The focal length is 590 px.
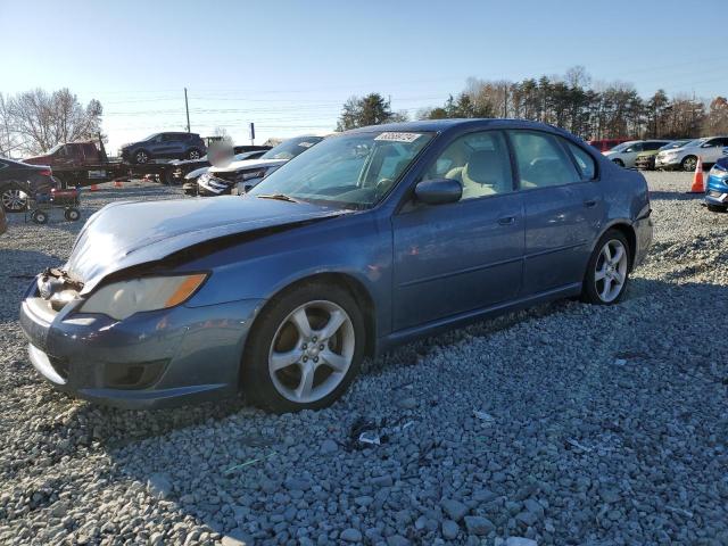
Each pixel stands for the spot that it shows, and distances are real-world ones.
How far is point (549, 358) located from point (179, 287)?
234cm

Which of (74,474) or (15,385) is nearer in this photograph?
(74,474)

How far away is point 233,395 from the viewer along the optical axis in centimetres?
285

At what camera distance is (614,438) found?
2.70 metres

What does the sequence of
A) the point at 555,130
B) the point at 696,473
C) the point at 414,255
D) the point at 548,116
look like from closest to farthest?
1. the point at 696,473
2. the point at 414,255
3. the point at 555,130
4. the point at 548,116

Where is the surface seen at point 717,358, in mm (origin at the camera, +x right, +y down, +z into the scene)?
(2199, 535, 3654)

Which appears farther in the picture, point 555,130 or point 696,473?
point 555,130

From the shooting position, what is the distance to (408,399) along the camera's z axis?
3.15m

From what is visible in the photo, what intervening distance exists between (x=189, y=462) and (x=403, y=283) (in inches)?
57.9

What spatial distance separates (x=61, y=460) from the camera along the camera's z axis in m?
2.65

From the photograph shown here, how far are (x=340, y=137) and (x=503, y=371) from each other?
2.11 meters

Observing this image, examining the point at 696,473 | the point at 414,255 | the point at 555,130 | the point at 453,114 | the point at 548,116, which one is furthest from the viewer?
the point at 548,116

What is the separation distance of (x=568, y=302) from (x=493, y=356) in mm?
1511

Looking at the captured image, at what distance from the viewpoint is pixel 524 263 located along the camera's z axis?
4.03 m

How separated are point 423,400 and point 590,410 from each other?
0.85 meters

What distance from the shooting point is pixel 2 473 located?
2.55 m

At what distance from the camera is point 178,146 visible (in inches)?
1112

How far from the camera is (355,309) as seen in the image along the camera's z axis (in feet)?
10.3

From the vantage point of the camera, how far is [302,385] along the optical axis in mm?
3021

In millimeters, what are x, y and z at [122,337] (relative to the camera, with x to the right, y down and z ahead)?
(-1051, 279, 2553)

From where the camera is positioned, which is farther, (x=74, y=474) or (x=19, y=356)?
(x=19, y=356)

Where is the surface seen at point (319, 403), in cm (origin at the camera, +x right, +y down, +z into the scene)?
(-23, 68, 306)

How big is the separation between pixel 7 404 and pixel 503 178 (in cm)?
332
